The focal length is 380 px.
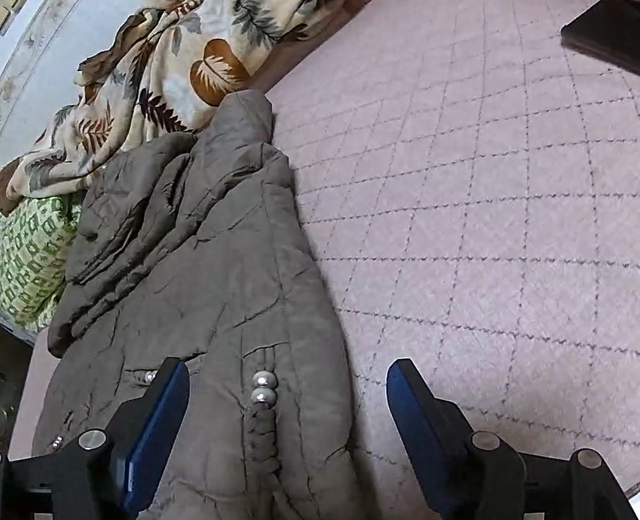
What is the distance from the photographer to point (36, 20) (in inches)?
26.00

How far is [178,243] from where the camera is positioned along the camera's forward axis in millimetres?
403

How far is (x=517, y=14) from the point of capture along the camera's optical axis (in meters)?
0.255

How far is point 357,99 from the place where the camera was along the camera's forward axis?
35.8 centimetres

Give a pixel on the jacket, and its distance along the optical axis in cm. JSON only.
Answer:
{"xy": [201, 302], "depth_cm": 26.4}

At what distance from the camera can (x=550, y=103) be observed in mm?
184

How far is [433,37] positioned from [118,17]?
85.4cm

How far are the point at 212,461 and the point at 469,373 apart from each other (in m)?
0.124

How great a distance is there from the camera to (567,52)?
0.635 feet

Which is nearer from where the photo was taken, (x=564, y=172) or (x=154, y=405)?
(x=154, y=405)

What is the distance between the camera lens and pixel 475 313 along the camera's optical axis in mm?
158

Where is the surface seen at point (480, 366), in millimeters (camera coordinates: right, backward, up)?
(68, -145, -44)

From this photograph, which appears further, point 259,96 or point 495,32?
point 259,96

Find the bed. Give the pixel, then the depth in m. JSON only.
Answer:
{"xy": [541, 209], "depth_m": 0.158}

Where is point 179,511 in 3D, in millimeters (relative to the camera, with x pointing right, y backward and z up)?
(-70, -155, -130)

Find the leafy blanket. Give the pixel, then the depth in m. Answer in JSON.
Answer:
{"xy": [232, 42], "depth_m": 0.554}

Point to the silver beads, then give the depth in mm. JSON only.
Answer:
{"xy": [263, 393], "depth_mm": 166}

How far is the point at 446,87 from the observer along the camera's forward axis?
26.8cm

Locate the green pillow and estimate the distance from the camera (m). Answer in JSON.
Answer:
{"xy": [28, 240], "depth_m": 0.699}

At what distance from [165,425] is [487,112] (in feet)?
0.809

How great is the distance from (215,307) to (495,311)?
0.173 meters

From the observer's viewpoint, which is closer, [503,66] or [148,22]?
[503,66]
